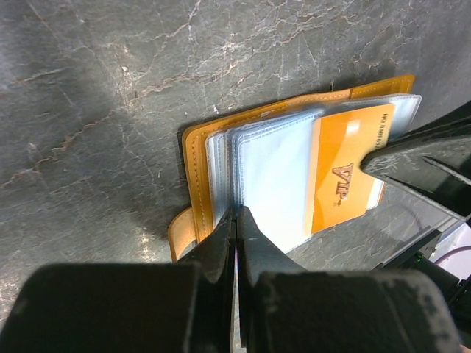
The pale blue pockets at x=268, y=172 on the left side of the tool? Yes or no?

No

